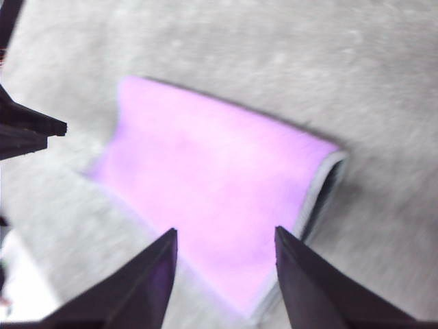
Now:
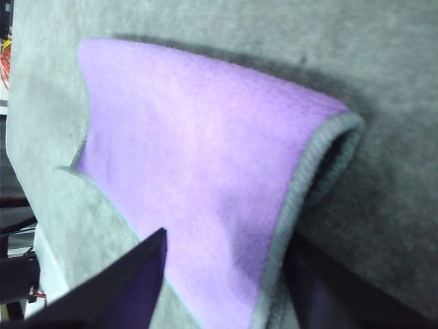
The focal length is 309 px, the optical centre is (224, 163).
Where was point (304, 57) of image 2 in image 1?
[309, 120]
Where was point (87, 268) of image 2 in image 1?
[82, 269]
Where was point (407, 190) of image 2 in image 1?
[364, 200]
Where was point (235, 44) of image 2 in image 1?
[260, 105]
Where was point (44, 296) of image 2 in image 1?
[8, 304]
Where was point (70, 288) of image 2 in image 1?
[51, 291]
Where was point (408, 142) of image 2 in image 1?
[366, 174]
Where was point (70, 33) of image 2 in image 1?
[93, 66]
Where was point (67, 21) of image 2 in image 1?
[91, 55]
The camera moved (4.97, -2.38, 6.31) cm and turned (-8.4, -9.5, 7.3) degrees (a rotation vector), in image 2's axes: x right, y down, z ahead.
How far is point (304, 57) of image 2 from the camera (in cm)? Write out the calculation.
In image 1: (309, 120)
Lens distortion: small
Corrected for the turn = (309, 120) rotated by (8.4, 9.5, -7.3) degrees = (361, 53)
Parallax in x = 361 - 304 = 57 px
Pixels from centre = 361 - 224 = 137 px
Depth = (focal length * move right - pixels from centre * move ahead) / parallax = (309 * 4.97 - 137 * 6.31) / 57 = (1535.73 - 864.47) / 57 = 671.26 / 57 = 11.8 cm
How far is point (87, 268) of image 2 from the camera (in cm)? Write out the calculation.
In image 1: (82, 269)
Lens distortion: small
Corrected for the turn = (82, 269) rotated by (8.4, 9.5, -7.3) degrees = (155, 228)
Parallax in x = 155 - 87 = 68 px
Pixels from centre = 155 - 224 = -69 px
Depth = (focal length * move right - pixels from centre * move ahead) / parallax = (309 * 4.97 - (-69) * 6.31) / 68 = (1535.73 - (-435.39)) / 68 = 1971.12 / 68 = 29.0 cm
